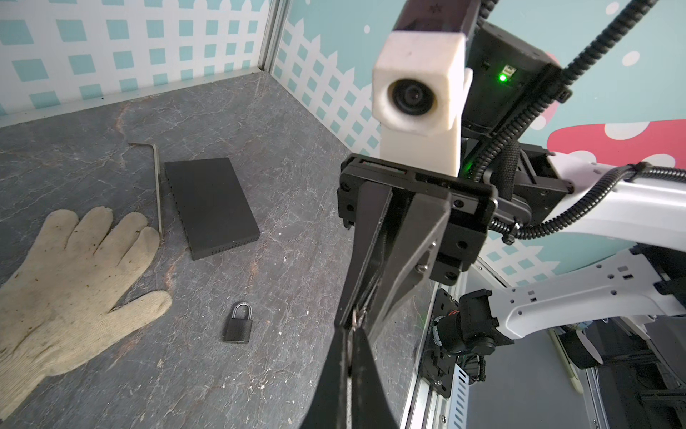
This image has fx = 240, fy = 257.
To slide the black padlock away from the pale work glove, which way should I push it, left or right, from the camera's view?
right

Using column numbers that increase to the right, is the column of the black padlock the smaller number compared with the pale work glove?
no

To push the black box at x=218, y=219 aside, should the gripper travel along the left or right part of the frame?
left

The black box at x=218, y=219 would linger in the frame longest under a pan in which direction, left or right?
left

